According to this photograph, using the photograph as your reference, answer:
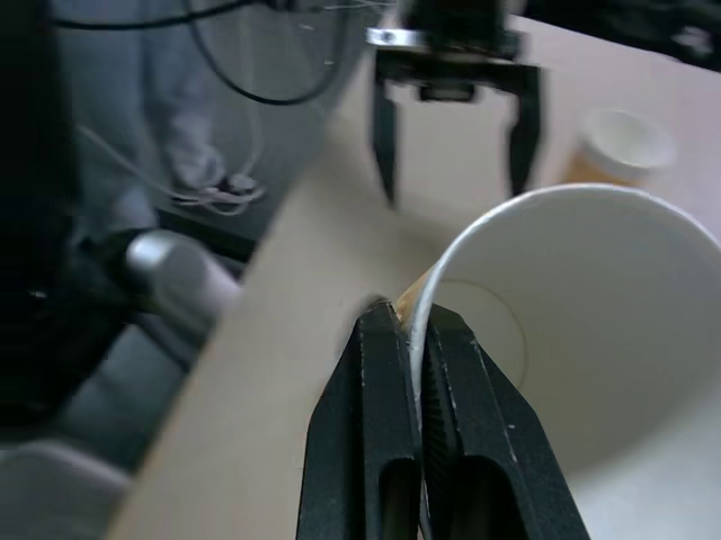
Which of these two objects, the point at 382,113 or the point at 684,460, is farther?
the point at 382,113

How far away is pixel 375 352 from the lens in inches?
2.72

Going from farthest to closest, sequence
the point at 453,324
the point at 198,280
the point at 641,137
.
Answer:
the point at 198,280
the point at 641,137
the point at 453,324

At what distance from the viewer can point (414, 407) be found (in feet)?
0.202

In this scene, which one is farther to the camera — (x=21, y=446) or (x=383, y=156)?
(x=21, y=446)

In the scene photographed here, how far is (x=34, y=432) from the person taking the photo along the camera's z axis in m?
0.432

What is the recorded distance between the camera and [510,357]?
14.5 centimetres

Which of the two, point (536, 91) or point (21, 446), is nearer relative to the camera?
point (536, 91)

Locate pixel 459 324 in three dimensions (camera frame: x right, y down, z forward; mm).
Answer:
(18, 9, 75)

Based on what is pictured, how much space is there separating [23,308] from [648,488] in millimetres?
392

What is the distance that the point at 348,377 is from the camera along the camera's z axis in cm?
6.9

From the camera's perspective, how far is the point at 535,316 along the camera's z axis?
0.448 ft

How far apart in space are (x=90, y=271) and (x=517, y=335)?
1.281 feet

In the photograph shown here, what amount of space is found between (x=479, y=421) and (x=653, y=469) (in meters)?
0.078

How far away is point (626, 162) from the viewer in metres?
0.345

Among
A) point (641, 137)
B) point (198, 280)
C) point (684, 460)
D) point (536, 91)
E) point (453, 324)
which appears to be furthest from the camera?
point (198, 280)

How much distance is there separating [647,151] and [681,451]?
32.7cm

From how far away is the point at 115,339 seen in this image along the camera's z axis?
0.448m

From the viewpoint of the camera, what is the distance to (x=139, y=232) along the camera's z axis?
0.479 metres

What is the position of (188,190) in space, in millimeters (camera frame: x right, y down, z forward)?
(-468, -224, 1249)

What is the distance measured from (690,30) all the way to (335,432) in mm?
1273

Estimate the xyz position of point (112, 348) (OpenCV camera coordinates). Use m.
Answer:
(-0.252, 0.081, 0.458)
